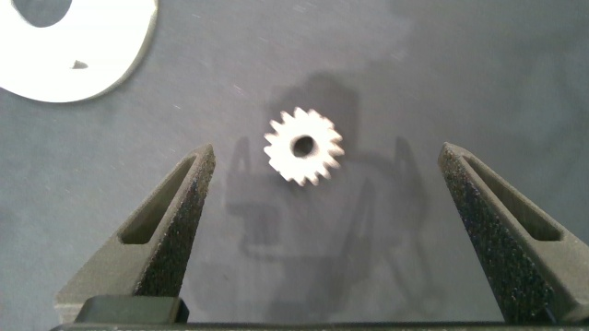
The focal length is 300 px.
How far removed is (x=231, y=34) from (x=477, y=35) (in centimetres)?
14.6

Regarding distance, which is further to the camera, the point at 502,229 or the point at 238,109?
the point at 238,109

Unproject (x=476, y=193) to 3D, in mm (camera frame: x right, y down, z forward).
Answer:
(59, 9, 96)

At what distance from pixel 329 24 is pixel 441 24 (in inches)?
2.59

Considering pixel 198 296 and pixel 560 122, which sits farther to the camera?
pixel 198 296

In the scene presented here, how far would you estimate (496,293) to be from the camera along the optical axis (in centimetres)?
8.7

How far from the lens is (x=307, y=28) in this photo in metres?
0.180

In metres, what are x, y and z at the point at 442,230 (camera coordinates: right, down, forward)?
(0.100, 0.044, 0.199)

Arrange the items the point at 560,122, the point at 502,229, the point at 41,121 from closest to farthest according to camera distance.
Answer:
the point at 502,229 → the point at 560,122 → the point at 41,121

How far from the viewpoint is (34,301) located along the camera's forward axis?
0.237m

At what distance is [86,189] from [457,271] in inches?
10.54

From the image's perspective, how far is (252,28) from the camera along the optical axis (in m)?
0.182

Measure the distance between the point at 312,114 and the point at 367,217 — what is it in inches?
3.24

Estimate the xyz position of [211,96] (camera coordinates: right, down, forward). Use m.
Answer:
(-0.053, -0.044, 0.193)

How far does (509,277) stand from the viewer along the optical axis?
3.18 inches

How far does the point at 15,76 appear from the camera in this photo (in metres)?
0.193

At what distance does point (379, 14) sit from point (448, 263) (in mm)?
169

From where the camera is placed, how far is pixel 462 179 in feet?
0.348

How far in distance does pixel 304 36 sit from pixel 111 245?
15.3cm

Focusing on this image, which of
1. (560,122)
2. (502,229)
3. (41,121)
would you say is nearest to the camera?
(502,229)

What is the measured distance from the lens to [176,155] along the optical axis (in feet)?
0.666

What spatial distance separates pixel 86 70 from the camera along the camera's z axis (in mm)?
188

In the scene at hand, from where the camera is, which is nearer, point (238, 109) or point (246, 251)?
point (238, 109)
